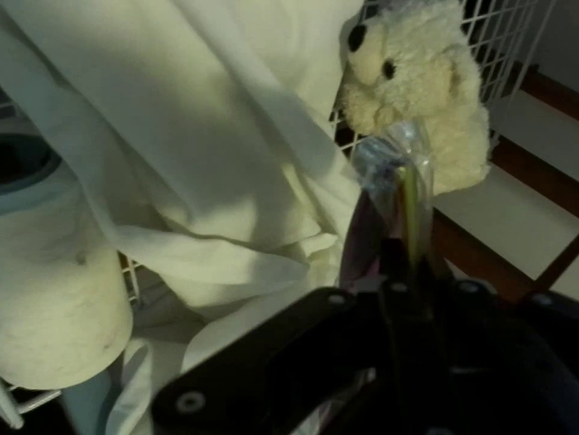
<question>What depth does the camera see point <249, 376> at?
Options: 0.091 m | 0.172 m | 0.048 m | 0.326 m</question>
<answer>0.091 m</answer>
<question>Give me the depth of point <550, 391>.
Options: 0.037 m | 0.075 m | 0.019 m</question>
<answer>0.075 m</answer>
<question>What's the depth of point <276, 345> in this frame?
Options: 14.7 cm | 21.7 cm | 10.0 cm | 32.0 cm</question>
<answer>10.0 cm</answer>
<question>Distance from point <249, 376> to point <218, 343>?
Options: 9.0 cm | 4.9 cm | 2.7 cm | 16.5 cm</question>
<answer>16.5 cm</answer>
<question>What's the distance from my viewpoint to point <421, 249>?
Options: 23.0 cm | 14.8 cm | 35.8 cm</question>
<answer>14.8 cm</answer>
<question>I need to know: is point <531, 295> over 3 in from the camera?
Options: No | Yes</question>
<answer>Yes</answer>
